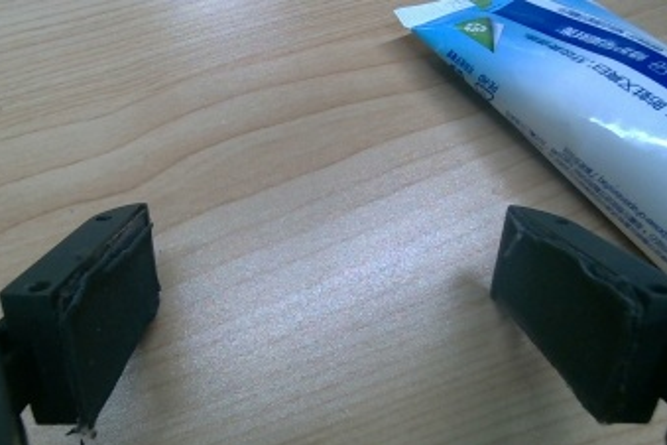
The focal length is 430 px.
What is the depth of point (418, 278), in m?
0.106
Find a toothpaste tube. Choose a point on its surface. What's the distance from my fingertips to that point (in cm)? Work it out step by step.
Where the fingertips would meet: pixel (337, 244), depth ≈ 11.2 cm
Toothpaste tube: pixel (606, 99), depth ≈ 10.0 cm
Forward = object depth - fingertip depth = 10.0 - 11.2 = -1.2 cm
Right of the fingertips ≈ 6.3 cm
Down from the fingertips ≈ -3.4 cm
Distance = √(forward² + right² + down²) = √((-1.2)² + 6.3² + (-3.4)²) = 7.3 cm
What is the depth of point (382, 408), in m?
0.093
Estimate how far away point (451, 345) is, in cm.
9.9
